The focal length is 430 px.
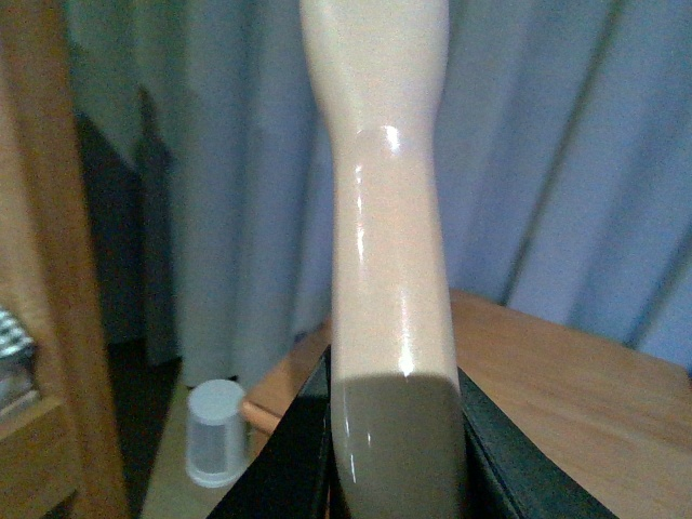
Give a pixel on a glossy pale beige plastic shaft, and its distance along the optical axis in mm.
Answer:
[384,216], 87 mm

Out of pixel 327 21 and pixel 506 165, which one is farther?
pixel 506 165

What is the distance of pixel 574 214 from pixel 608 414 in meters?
0.26

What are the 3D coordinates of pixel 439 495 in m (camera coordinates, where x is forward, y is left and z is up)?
(0.068, -0.015, -0.037)

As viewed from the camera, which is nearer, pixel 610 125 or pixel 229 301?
pixel 610 125

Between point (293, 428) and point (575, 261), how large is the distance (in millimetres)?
627

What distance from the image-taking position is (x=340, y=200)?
3.70 inches

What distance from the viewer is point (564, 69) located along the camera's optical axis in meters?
0.56

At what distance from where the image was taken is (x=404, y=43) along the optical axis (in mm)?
102

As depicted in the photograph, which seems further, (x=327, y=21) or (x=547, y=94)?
(x=547, y=94)

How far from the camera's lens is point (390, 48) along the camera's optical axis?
0.10 metres

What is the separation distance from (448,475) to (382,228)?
1.79 inches

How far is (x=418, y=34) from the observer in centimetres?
10.4

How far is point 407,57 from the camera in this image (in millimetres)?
101

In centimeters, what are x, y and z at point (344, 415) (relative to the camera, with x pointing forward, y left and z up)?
(7.4, 0.0, -2.6)

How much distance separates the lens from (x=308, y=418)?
0.07 m

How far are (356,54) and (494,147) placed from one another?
23.58 inches

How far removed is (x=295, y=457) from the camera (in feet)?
0.22
